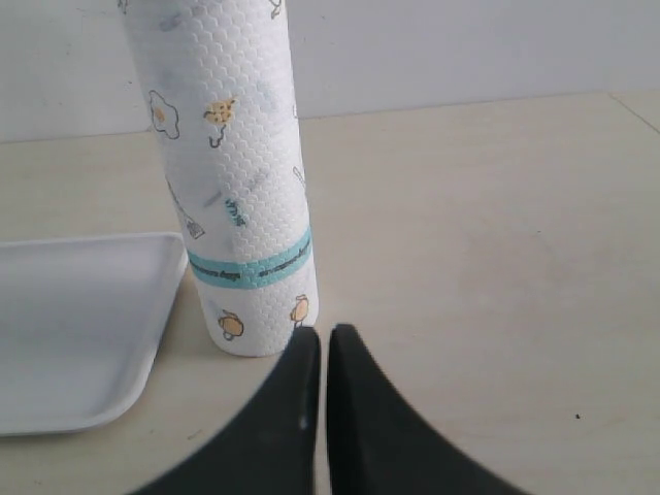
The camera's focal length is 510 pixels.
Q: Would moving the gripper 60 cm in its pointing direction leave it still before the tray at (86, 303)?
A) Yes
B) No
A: B
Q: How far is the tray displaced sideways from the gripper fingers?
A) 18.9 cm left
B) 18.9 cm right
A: A
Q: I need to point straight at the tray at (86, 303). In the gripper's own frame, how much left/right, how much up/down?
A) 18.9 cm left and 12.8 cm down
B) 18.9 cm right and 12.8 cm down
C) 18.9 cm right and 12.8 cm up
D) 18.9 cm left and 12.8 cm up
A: A
